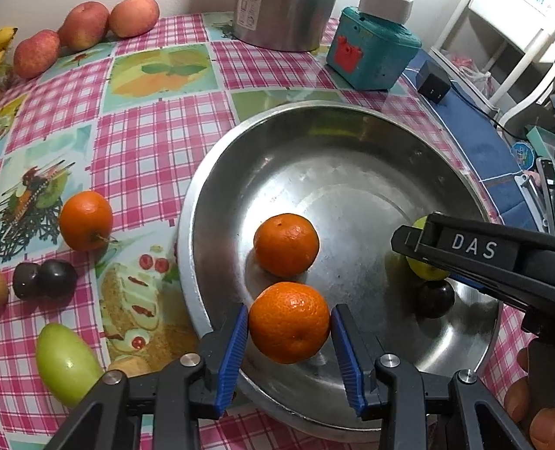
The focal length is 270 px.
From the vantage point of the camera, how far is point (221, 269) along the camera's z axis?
0.476 feet

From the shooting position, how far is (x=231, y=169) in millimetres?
163

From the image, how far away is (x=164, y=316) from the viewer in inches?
5.44

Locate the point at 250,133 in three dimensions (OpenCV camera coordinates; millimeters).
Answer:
(-18, -61, 169)

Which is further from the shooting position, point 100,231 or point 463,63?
point 463,63

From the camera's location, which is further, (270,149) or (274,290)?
(270,149)

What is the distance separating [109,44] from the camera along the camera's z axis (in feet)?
0.835

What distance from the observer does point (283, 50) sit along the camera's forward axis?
0.289 m

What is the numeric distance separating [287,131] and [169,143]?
91mm

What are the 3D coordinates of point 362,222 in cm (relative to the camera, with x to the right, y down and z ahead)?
(6.3, -0.2, 19.1)

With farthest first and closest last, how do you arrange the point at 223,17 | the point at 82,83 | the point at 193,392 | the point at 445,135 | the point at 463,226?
1. the point at 223,17
2. the point at 445,135
3. the point at 82,83
4. the point at 463,226
5. the point at 193,392

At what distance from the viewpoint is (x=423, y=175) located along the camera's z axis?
0.687 feet

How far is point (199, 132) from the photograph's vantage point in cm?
20.0

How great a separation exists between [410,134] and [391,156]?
27 mm

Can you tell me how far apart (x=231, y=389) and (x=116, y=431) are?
0.041 metres

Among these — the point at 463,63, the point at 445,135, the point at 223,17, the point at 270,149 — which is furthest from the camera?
the point at 463,63

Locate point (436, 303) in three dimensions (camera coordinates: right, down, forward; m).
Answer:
(0.106, 0.052, 0.151)

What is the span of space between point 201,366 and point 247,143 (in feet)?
0.453

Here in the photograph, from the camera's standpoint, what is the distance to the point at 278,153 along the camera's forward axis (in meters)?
0.191

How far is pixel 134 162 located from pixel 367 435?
0.230 metres

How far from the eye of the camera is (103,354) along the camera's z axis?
11.9cm

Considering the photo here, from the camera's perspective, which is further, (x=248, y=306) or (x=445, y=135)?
(x=445, y=135)

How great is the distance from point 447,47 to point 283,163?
62.4 centimetres
